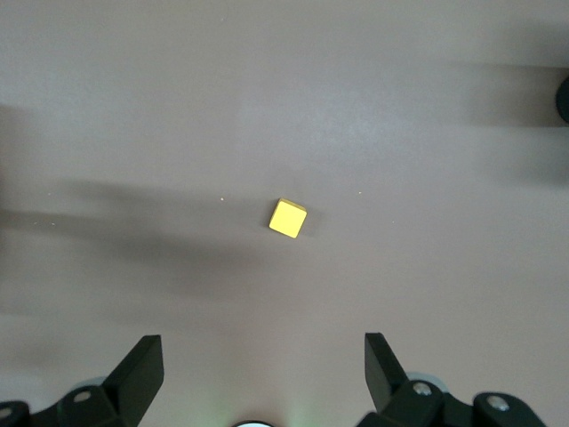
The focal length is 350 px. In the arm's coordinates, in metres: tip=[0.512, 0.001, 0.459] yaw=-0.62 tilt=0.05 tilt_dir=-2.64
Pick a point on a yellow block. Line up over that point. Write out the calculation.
Yellow block: at (289, 215)
Going straight down, the gripper lands at: (282, 212)
Gap right in the picture ≈ 0.010 m
Gap up in the picture ≈ -0.006 m
Picture right, in the arm's axes = (cos(yaw), sin(yaw)) = (cos(-0.62), sin(-0.62)) = (0.814, -0.581)
Picture up, in the arm's axes = (-sin(yaw), cos(yaw)) = (0.581, 0.814)
Move = gap right · picture right + gap up · picture up = 0.010 · (0.814, -0.581) + (-0.006) · (0.581, 0.814) = (0.005, -0.011) m
New position = tip + move = (0.512, 0.001) + (0.005, -0.011) = (0.517, -0.010) m
Length of the move = √(0.005² + (-0.011)²) = 0.012 m
Already lined up (within 0.02 m)? 0.012 < 0.02, so yes
